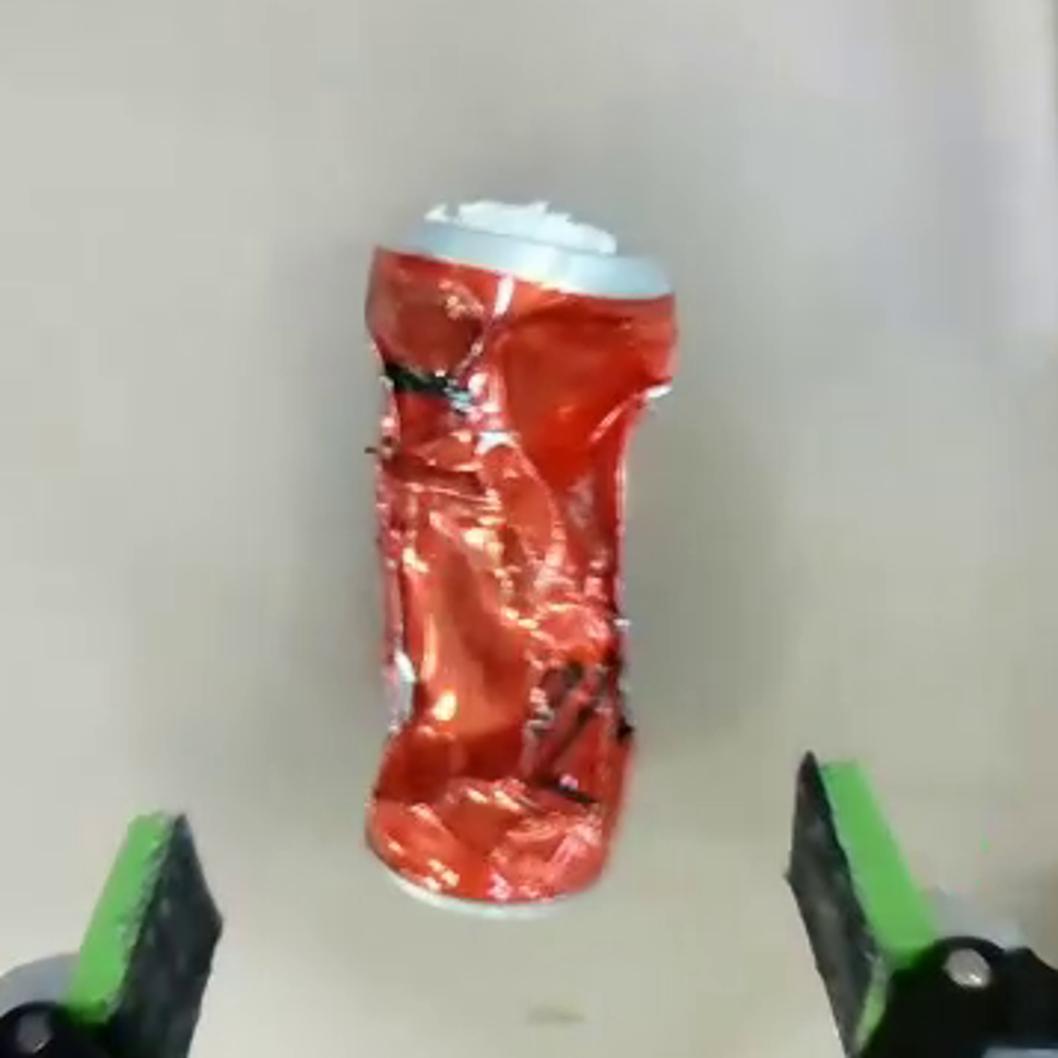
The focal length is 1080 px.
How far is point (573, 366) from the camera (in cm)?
17.2
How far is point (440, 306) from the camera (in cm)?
16.9
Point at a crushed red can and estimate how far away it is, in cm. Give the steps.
Location: (517, 585)
Edges: (521, 208), (521, 905)
Span in pixels = 905 − 208 = 697 px
True span ≈ 12.5 cm
Distance = focal length × true span ÷ span in pixels = 1080 × 12.5 ÷ 697 = 19.4 cm
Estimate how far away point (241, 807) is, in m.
0.252
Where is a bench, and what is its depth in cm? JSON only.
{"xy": [19, 552], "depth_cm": 24.0}
